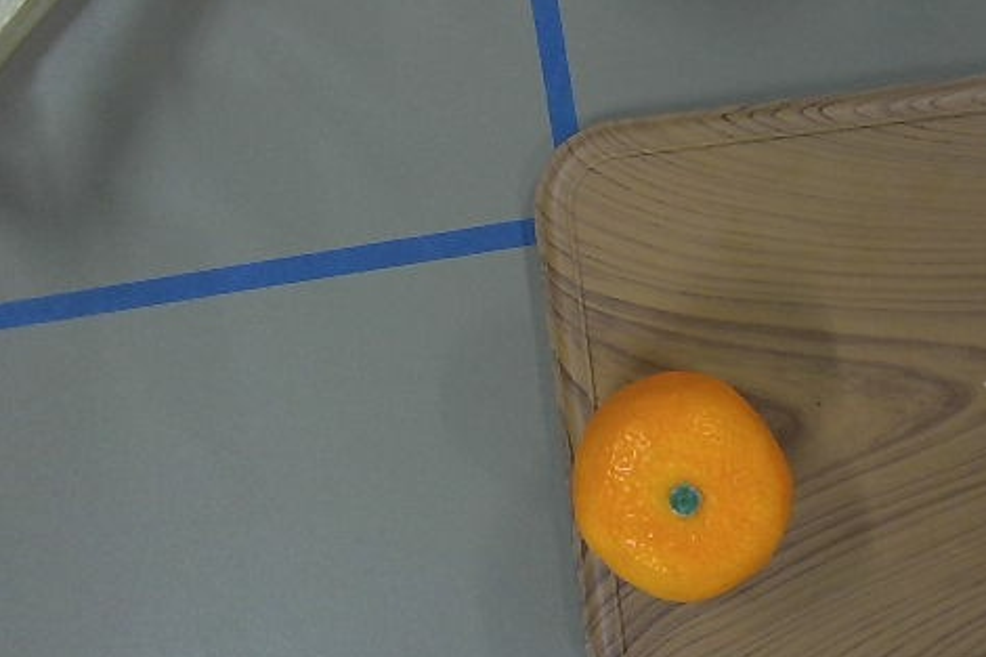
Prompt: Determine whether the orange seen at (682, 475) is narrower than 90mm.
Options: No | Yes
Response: Yes

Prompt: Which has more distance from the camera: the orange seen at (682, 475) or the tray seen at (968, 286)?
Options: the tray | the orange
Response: the tray

